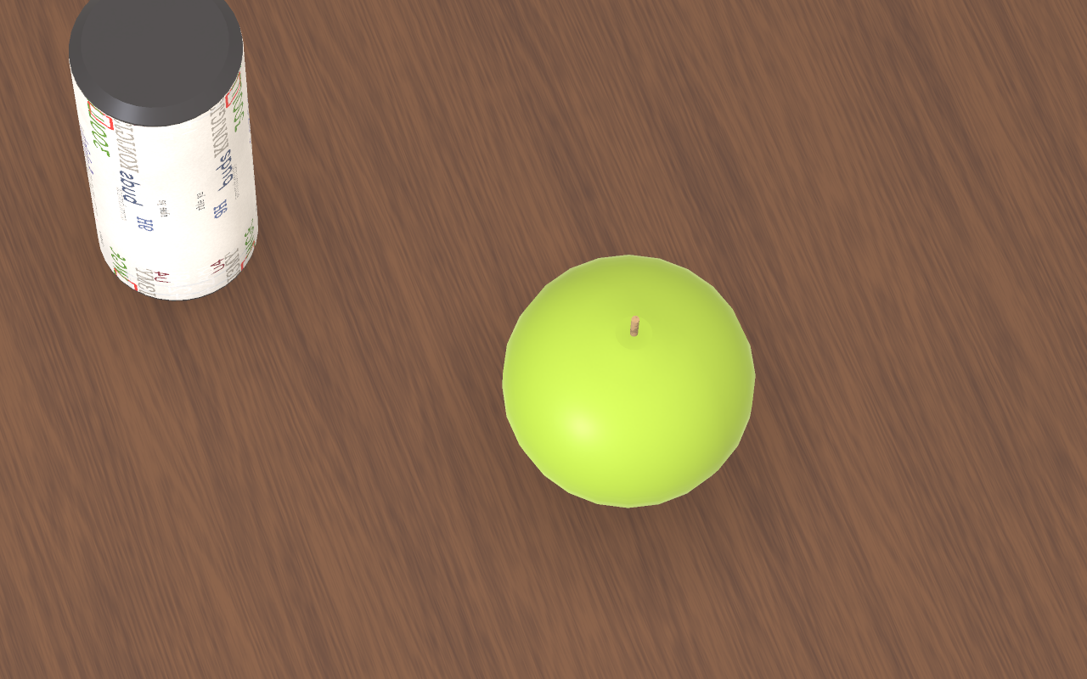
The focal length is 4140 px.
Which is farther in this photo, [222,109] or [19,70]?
[19,70]

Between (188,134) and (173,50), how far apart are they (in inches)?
1.02

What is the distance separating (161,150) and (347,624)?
16.9cm

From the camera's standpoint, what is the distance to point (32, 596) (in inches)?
52.18

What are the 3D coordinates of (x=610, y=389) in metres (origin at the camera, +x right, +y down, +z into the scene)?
(0.021, 0.015, 1.283)

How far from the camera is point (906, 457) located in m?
1.353

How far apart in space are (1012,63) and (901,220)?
72 millimetres

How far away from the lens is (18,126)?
1395 millimetres

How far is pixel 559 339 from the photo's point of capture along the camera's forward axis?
129.2cm

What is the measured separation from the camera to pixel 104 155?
1282mm

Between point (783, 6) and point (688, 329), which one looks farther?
point (783, 6)

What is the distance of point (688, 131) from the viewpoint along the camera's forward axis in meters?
1.401

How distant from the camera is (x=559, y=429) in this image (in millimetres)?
1292

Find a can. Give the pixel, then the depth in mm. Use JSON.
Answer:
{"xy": [166, 142], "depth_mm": 1261}

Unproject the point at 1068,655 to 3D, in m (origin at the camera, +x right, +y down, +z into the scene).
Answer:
(0.168, 0.101, 1.326)

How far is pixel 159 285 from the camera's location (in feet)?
4.445
